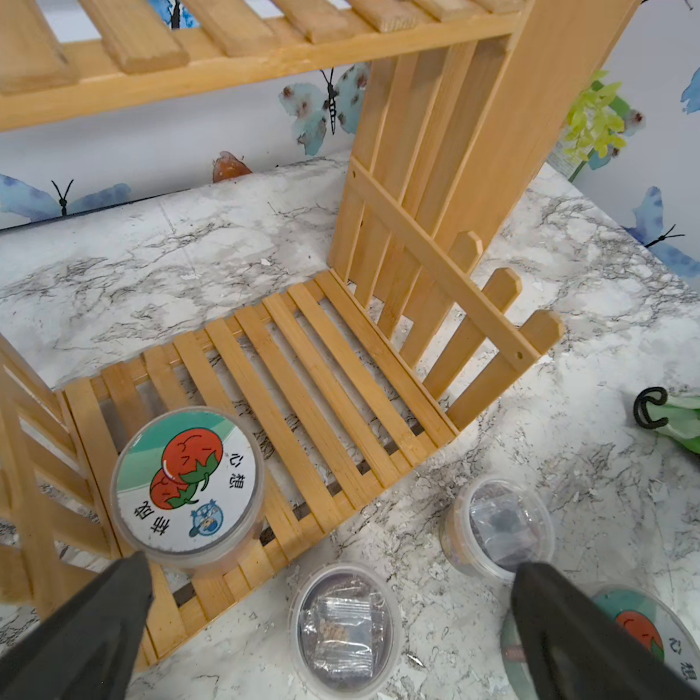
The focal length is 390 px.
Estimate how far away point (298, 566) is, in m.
0.30
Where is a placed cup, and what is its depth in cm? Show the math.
Location: (190, 472)
Endpoints: (115, 471), (261, 504)
Size in the image = sqrt((261 - 115)^2 + (504 - 471)^2) = 150 px
Real size: about 8.2 cm
Distance = focal length * real size / size in the image = 390 * 8.2 / 150 = 21.3 cm
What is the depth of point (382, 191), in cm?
30.9
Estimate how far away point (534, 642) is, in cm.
8.6
